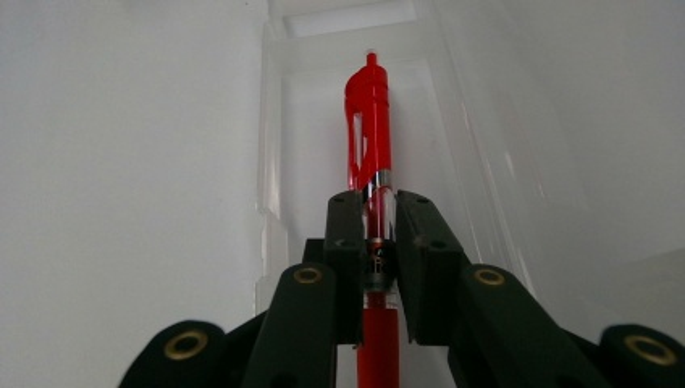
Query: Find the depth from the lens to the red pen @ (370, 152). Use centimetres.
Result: about 9.8 centimetres
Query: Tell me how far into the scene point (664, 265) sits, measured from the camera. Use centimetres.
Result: about 11.0 centimetres
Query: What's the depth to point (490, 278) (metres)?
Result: about 0.066 metres
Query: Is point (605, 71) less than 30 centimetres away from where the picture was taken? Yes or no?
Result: yes
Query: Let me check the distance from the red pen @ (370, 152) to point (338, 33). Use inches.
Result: about 3.8 inches
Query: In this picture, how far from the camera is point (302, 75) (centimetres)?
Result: about 16.0 centimetres
